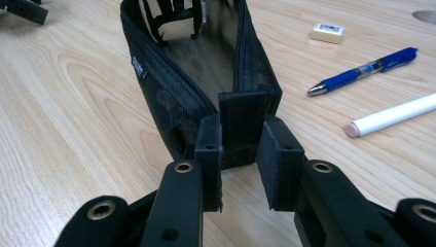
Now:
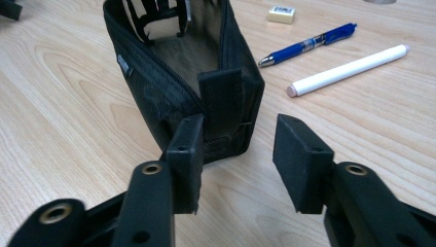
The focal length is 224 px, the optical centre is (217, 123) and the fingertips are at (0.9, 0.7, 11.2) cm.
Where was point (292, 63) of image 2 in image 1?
[345, 92]
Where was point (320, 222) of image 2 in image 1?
out of view
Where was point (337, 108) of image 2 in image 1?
[408, 155]
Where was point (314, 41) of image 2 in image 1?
[371, 68]
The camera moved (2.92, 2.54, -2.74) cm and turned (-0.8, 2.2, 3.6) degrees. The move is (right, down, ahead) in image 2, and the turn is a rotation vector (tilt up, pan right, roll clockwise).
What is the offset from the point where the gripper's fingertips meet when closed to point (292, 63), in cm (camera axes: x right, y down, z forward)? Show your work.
Match in image 1: (345, 92)
Lens distortion: small
Corrected for the turn = (345, 92) rotated by (0.8, -2.2, -3.6) degrees = (332, 82)
Disparity in x = 332 − 292 = 40 px
Pixels from centre = 332 − 217 = 115 px
Depth = (focal length × move right − pixels from centre × move ahead) / disparity = (224 × 2.92 − 115 × (-2.74)) / 40 = (654.08 − (-315.1)) / 40 = 969.18 / 40 = 24.2 cm
Right of the camera = (x − centre x) × depth / focal length = (292 − 217) × 24.2 / 224 = 8.1 cm
Down from the camera = (y − centre y) × depth / focal length = (63 − 123) × 24.2 / 224 = -6.5 cm
From the fingertips = (right, down, depth) − fingertips = (8.1, -6.5, 24.2) − (0.9, 0.7, 11.2) = (7.2, -7.2, 13.0) cm
Between the fingers? no
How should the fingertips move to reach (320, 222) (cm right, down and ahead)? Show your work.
Match in image 1: out of view, so can't triangulate
Depth ≈ 13.1 cm
Right of the camera = (x − centre x) × depth / focal length = (320 − 217) × 13.1 / 224 = 6.0 cm
Down from the camera = (y − centre y) × depth / focal length = (222 − 123) × 13.1 / 224 = 5.8 cm
From the fingertips = (right, down, depth) − fingertips = (6.0, 5.8, 13.1) − (0.9, 0.7, 11.2) = (5.1, 5.1, 1.9) cm
Between the fingers? no
